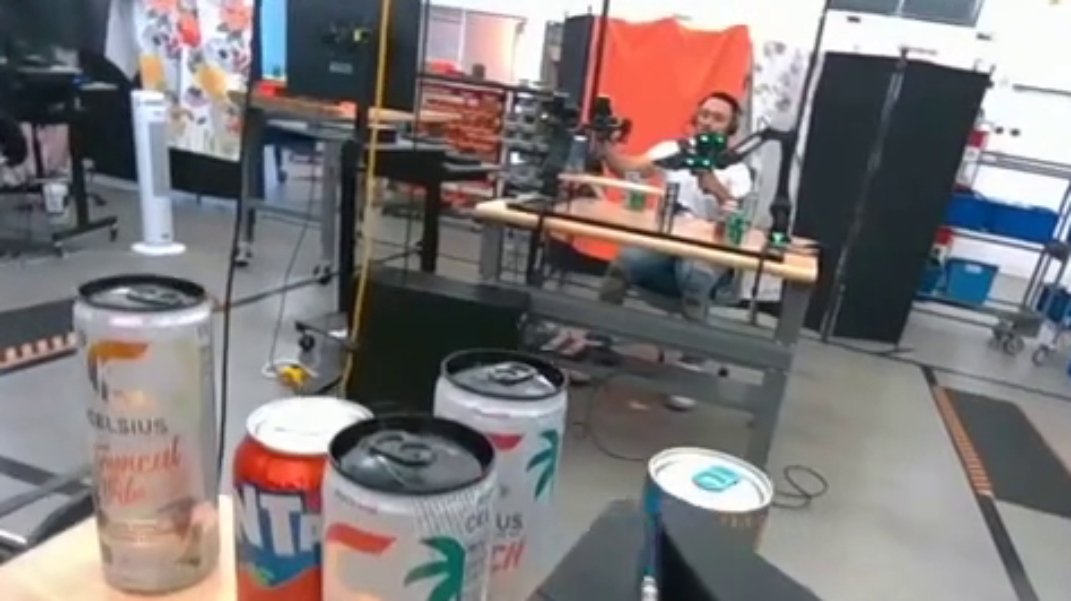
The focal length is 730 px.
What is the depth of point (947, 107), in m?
3.917
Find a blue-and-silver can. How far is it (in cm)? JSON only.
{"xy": [708, 493], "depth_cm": 29.2}
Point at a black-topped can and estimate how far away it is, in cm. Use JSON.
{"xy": [412, 462], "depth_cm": 23.6}
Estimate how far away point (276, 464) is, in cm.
29.6
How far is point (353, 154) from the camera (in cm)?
294.3
